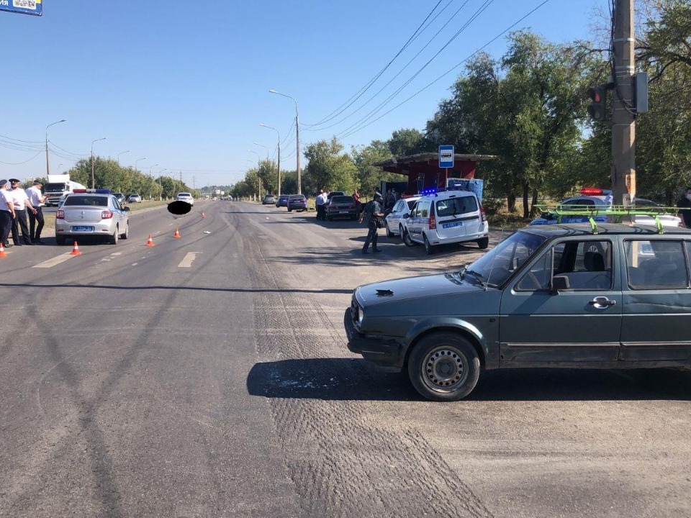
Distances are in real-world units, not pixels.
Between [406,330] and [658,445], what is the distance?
2151 millimetres

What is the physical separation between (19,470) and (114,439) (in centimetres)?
68

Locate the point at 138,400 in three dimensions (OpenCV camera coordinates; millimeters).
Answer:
(-1762, 1207, 5858)

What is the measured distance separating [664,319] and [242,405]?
374 centimetres

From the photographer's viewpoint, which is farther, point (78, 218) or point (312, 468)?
point (78, 218)

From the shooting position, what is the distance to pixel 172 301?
1092 cm

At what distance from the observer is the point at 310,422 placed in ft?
17.5

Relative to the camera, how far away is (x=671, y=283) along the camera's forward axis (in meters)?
5.90

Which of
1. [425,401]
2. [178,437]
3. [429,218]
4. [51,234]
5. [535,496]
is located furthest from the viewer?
[51,234]

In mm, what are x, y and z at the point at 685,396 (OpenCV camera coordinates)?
(3135, 1271, 6072)

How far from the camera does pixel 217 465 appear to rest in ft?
14.7

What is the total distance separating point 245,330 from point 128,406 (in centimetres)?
321

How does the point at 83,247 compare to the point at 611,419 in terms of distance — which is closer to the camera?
the point at 611,419

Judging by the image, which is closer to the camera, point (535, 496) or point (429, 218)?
point (535, 496)

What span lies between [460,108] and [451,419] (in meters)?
34.0

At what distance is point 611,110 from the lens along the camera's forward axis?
415 inches

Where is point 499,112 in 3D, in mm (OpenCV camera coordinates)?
(7704, -7307, 33310)

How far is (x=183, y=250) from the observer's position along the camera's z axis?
19538 mm

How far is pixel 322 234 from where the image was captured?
2768 cm

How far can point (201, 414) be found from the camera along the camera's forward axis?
18.1ft

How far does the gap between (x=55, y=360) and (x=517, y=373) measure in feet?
15.7

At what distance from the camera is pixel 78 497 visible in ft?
13.2

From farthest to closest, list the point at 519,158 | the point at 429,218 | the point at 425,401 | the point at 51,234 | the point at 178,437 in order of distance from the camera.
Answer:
the point at 519,158
the point at 51,234
the point at 429,218
the point at 425,401
the point at 178,437
